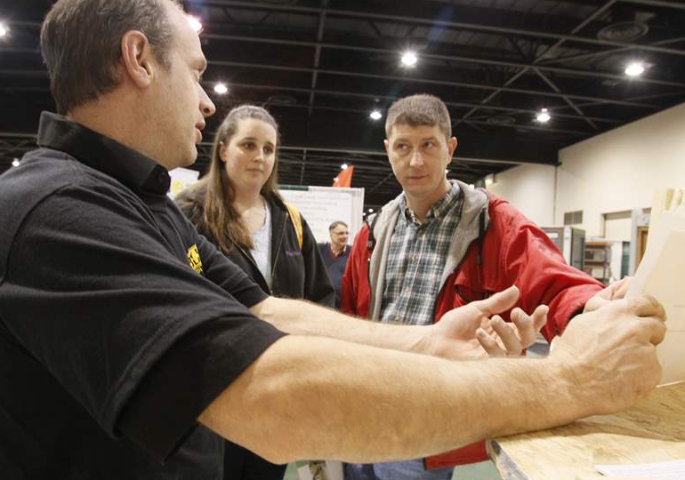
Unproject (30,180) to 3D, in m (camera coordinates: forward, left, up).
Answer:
(0.73, 0.47, 0.09)

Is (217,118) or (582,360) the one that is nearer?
(582,360)

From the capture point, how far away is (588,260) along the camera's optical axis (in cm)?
815

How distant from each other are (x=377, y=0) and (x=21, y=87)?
7.53 meters

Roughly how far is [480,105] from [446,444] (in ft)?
32.0

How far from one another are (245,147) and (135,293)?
72.4 inches

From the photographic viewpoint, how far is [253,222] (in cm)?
238

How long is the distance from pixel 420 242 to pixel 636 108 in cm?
949

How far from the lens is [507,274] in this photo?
1.82 m

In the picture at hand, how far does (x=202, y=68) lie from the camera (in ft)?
3.70

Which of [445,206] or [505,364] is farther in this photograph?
[445,206]

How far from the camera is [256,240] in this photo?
2334 mm

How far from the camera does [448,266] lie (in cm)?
193

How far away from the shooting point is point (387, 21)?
6.79 m

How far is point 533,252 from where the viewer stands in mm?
1715

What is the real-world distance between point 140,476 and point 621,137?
11.5 meters

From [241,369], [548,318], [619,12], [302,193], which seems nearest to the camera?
[241,369]

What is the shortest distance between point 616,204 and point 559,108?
241cm

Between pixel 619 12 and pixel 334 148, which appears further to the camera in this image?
pixel 334 148

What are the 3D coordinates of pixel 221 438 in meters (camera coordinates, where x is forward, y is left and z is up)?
(1.09, 0.27, -0.45)

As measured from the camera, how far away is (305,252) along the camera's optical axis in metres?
2.47

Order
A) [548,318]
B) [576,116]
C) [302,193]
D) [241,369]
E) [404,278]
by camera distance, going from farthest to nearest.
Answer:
[576,116]
[302,193]
[404,278]
[548,318]
[241,369]

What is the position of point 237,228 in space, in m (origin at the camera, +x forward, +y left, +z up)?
(2.21, 0.48, 0.05)
